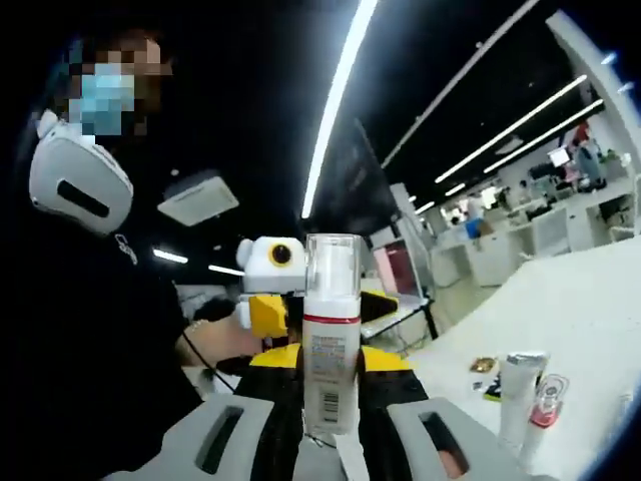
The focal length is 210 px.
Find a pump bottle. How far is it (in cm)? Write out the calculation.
Position in the image: (331, 336)
Edge pixels: (302, 336), (360, 336)
Size in pixels = 360 − 302 = 58 px
Real size ≈ 2.8 cm
Distance = focal length × real size / size in pixels = 210 × 2.8 / 58 = 10.1 cm
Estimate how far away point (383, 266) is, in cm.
95.7
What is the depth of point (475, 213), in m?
4.146
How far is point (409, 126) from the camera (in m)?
2.924
